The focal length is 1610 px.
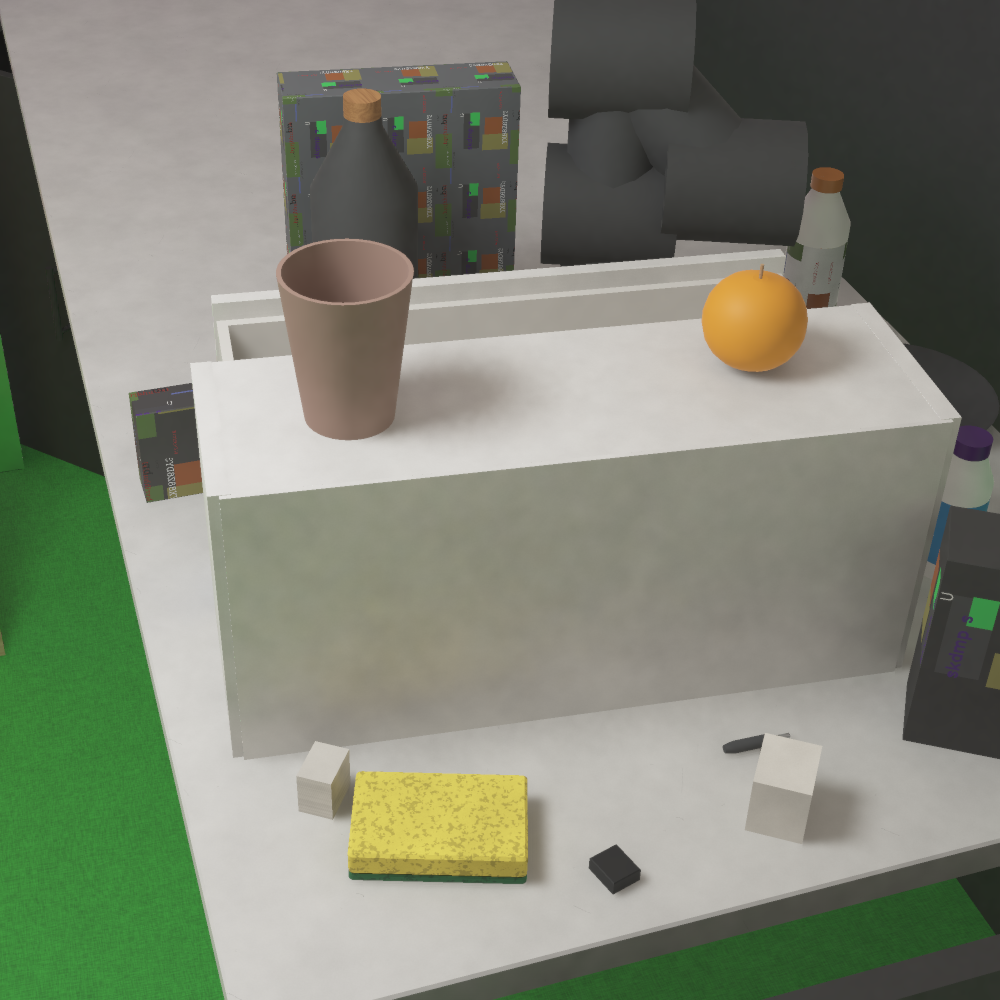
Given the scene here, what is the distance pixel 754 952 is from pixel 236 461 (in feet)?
3.829

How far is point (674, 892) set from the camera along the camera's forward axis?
103.1 cm

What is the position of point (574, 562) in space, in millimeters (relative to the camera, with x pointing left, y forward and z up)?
(-50, 1071, -42)

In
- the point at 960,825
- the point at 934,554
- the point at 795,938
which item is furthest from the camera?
the point at 795,938

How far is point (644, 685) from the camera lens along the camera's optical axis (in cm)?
115.5

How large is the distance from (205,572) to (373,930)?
0.379m

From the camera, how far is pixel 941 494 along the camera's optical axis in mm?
1112

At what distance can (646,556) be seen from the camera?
108.2 centimetres

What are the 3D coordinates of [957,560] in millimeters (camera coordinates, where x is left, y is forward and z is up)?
(-298, 1047, -39)

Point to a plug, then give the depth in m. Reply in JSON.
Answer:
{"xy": [747, 744], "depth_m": 1.128}

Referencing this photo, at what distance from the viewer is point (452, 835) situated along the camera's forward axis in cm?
103.2

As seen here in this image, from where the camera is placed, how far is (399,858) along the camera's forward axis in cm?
101.8

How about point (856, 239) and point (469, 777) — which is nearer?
point (469, 777)

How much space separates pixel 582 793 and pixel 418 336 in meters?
0.380

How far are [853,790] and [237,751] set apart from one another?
0.426 m

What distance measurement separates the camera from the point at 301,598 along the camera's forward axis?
1039mm

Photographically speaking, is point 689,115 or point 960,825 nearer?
point 960,825

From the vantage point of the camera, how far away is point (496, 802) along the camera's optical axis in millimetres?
1055
